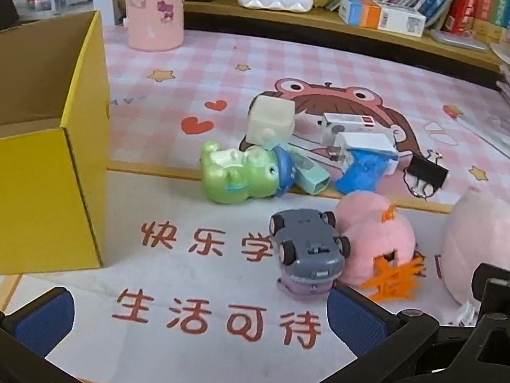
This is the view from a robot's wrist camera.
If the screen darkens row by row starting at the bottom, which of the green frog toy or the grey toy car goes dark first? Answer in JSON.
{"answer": "the grey toy car"}
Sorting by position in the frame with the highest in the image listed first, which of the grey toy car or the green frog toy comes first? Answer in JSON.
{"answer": "the green frog toy"}
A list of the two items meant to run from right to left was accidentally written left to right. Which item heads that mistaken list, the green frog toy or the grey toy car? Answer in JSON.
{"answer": "the green frog toy"}
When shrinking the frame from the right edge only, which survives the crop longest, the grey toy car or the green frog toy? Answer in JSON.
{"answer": "the green frog toy"}
